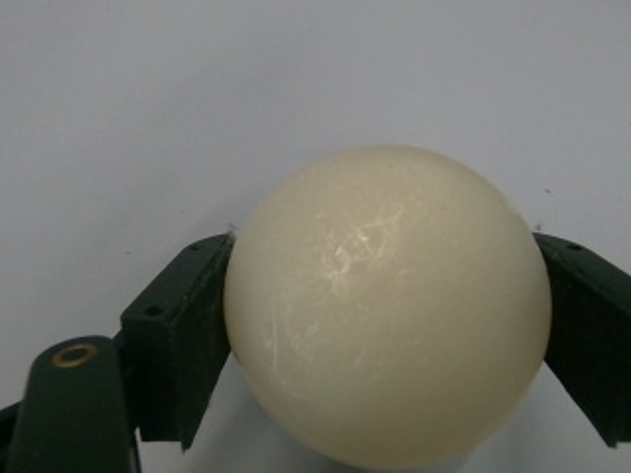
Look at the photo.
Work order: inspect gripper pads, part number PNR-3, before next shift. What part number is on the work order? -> Part number PNR-3
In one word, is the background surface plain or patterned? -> Plain
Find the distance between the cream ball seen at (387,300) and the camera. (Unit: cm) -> about 7.1 centimeters
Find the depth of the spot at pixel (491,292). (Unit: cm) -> about 7.3 centimeters
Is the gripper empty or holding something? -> The gripper is holding something between its fingers.
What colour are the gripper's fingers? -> The gripper's fingers are black.
